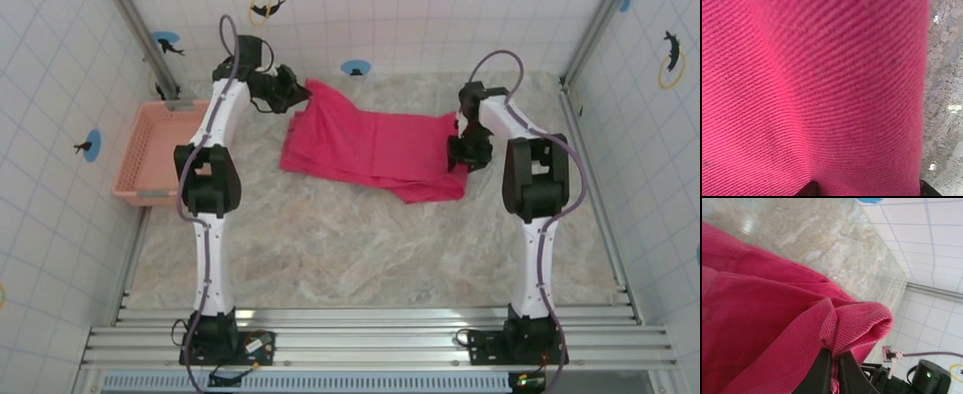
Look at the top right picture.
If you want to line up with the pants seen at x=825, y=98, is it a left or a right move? left
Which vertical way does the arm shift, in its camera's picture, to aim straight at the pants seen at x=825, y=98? Shift up.
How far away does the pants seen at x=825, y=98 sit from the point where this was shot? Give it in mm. I'd estimate 59mm.
